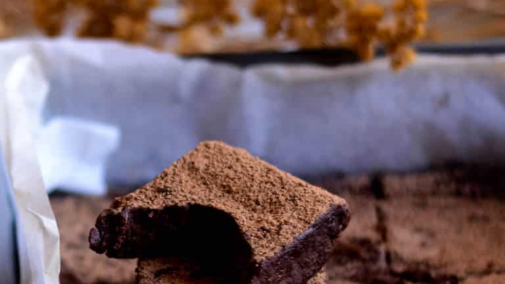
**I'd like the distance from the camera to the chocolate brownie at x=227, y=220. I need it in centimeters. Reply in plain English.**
About 40.0 centimeters from the camera.

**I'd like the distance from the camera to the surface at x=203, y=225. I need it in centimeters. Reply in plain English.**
About 40.7 centimeters from the camera.

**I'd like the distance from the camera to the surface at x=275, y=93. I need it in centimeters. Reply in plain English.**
About 48.8 centimeters from the camera.

